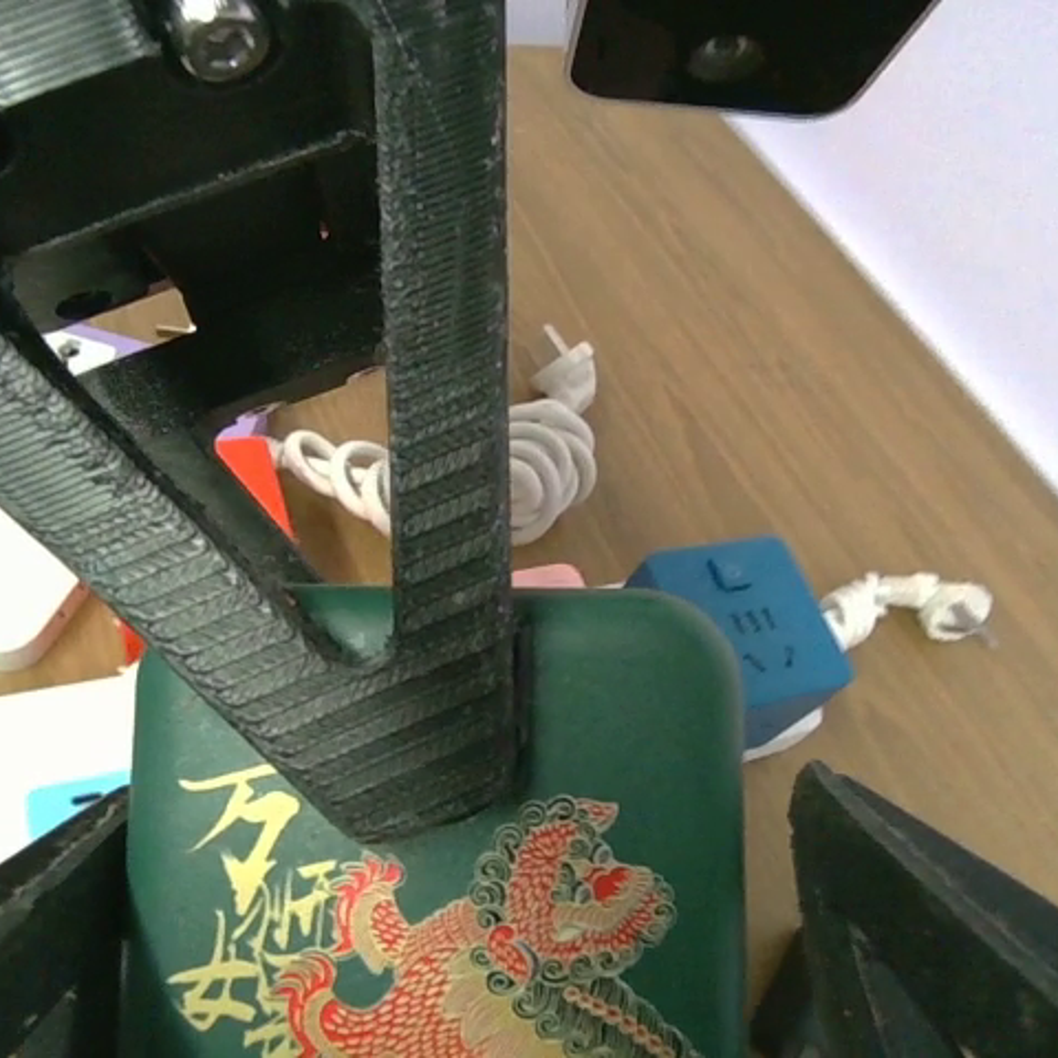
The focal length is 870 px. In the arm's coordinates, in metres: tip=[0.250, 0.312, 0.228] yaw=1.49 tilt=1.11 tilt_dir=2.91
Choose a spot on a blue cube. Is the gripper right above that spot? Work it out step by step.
Blue cube: pixel (750, 585)
Going straight down, the gripper lands at: (486, 828)
Error right in the picture ≈ 0.129 m
Error up in the picture ≈ 0.127 m
Picture right, in the arm's axes = (cos(yaw), sin(yaw)) = (cos(1.49), sin(1.49)) = (0.081, 0.997)
Picture up, in the arm's axes = (-sin(yaw), cos(yaw)) = (-0.997, 0.081)
Move = error right · picture right + error up · picture up = 0.129 · (0.081, 0.997) + 0.127 · (-0.997, 0.081) = (-0.116, 0.139) m
New position = tip + move = (0.250, 0.312) + (-0.116, 0.139) = (0.134, 0.451) m
Length of the move = √((-0.116)² + 0.139²) = 0.181 m
Lined up (within 0.02 m)? 0.181 ≥ 0.02, so no
